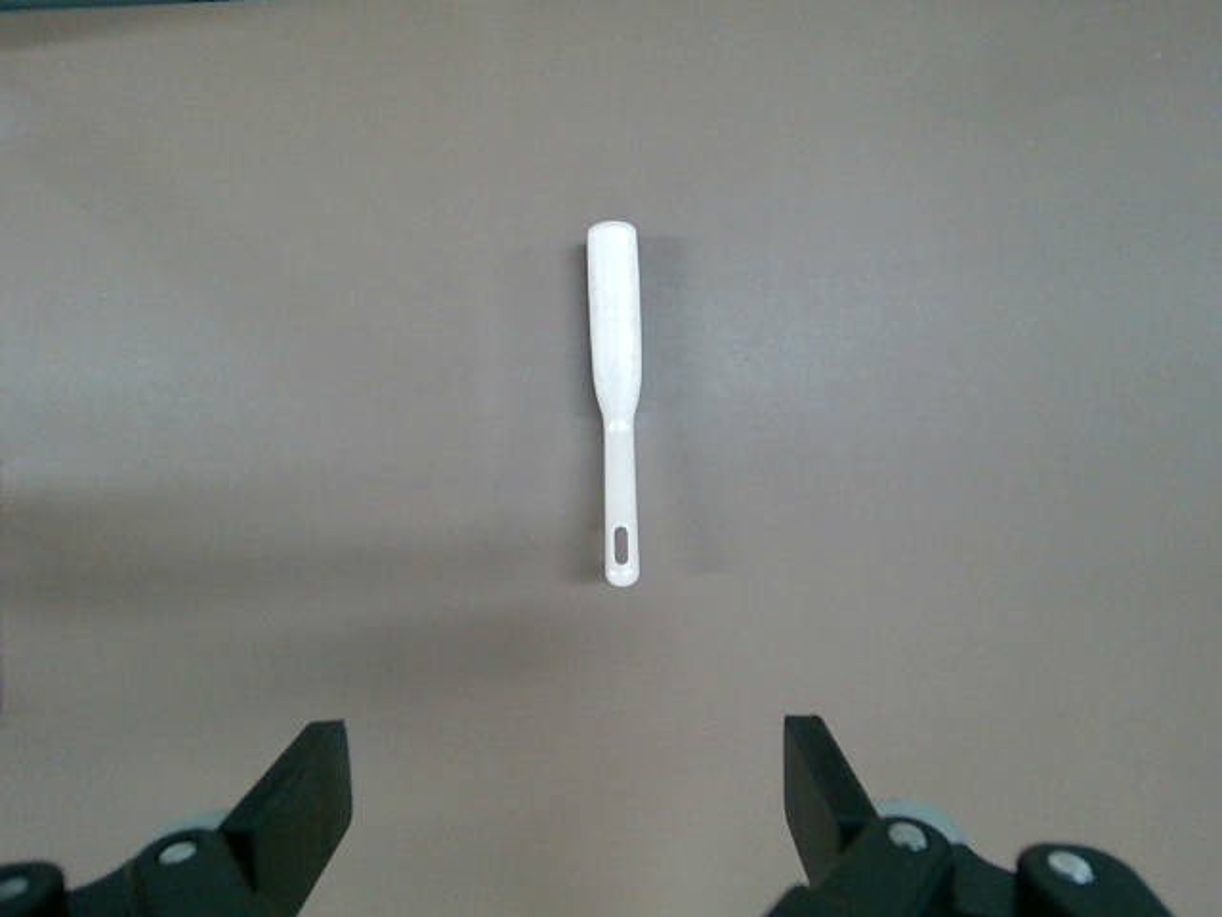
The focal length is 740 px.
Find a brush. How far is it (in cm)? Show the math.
Location: (615, 396)
Opposite edges: (613, 222), (613, 585)
Span in pixels = 585 − 222 = 363 px
Actual span ≈ 27.2 cm
Distance = focal length × actual span ÷ span in pixels = 740 × 27.2 ÷ 363 = 55.4 cm
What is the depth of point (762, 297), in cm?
61.1
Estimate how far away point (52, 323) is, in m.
0.615
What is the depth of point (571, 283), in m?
0.611
